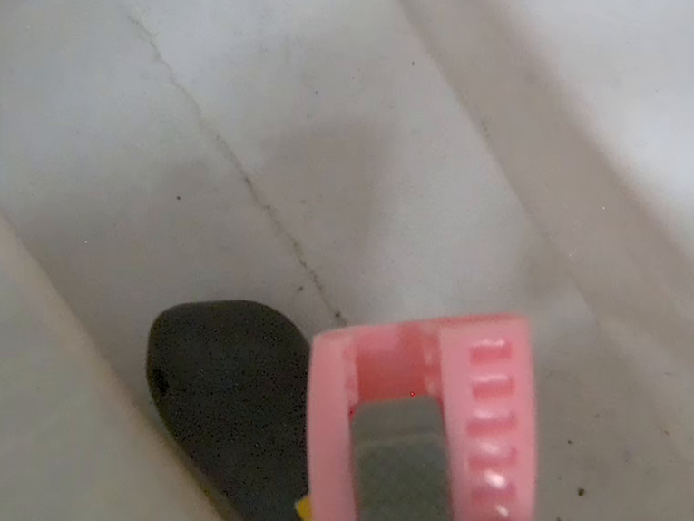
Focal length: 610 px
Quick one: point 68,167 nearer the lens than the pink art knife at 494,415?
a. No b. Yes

a

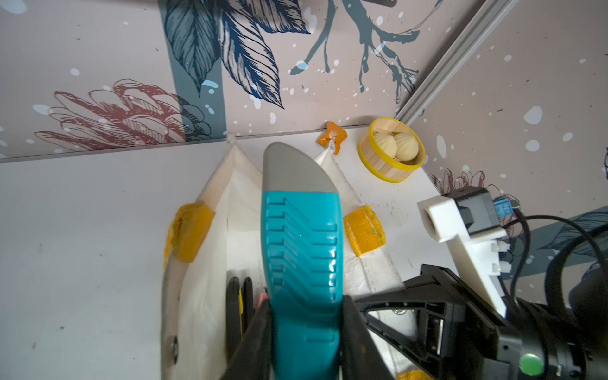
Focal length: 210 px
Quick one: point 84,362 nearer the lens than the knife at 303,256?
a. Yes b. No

b

